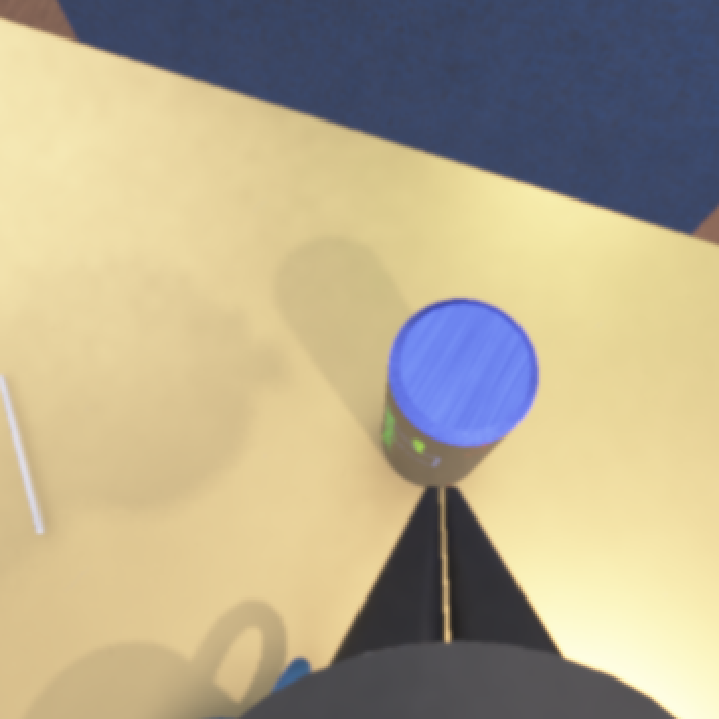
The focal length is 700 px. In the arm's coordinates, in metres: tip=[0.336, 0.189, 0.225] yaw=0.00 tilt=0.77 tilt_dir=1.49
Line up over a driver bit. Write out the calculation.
Driver bit: pixel (21, 454)
Where the gripper would land if lowered straight down: (405, 536)
Gap right in the picture ≈ -0.188 m
Gap up in the picture ≈ 0.037 m
Picture right, in the arm's axes = (cos(yaw), sin(yaw)) = (cos(0.00), sin(0.00)) = (1.000, 0.000)
Picture up, in the arm's axes = (-sin(yaw), cos(yaw)) = (0.000, 1.000)
Move = gap right × picture right + gap up × picture up = -0.188 × (1.000, 0.000) + 0.037 × (0.000, 1.000) = (-0.188, 0.037) m
Goal = tip + move = (0.336, 0.189) + (-0.188, 0.037) = (0.148, 0.226) m
Distance to move = √((-0.188)² + 0.037²) = 0.192 m
Lined up before moving (within 0.02 m)? 0.192 ≥ 0.02, so no
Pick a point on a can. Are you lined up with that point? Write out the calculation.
Can: pixel (454, 389)
Where the gripper would land if lowered straight down: (405, 536)
Gap right in the picture ≈ 0.010 m
Gap up in the picture ≈ 0.040 m
Picture right, in the arm's axes = (cos(yaw), sin(yaw)) = (cos(0.00), sin(0.00)) = (1.000, 0.000)
Picture up, in the arm's axes = (-sin(yaw), cos(yaw)) = (0.000, 1.000)
Move = gap right × picture right + gap up × picture up = 0.010 × (1.000, 0.000) + 0.040 × (0.000, 1.000) = (0.010, 0.040) m
Goal = tip + move = (0.336, 0.189) + (0.010, 0.040) = (0.346, 0.229) m
Distance to move = √(0.010² + 0.040²) = 0.041 m
Lined up (within 0.02 m)? 0.041 ≥ 0.02, so no
